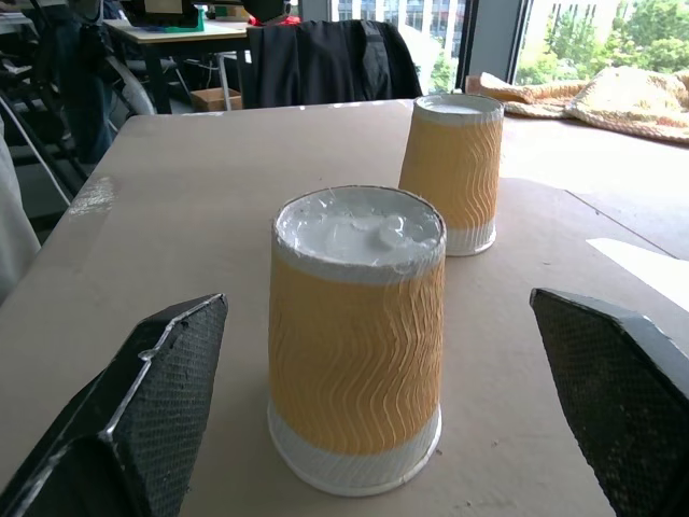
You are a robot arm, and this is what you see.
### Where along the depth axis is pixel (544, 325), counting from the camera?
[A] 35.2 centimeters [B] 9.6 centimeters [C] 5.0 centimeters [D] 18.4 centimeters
[B]

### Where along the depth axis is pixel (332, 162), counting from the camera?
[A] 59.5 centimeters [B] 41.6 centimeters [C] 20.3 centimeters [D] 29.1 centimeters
[B]

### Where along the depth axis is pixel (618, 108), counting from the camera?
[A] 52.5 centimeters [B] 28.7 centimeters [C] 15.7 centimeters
[A]

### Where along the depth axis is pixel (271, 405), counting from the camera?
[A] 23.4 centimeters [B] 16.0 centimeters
[B]

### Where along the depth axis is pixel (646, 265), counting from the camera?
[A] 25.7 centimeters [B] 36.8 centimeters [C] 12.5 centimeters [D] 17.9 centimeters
[A]

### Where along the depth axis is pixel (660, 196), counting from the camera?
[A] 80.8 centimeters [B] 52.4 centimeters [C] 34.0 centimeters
[C]

